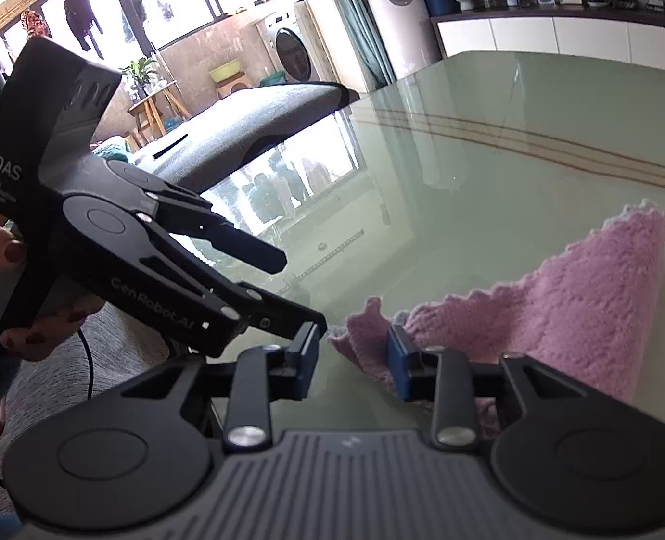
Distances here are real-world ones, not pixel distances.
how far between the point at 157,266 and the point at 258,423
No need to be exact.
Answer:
85mm
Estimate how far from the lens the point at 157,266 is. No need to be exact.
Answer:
123mm
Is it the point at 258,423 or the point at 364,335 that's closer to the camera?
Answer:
The point at 258,423
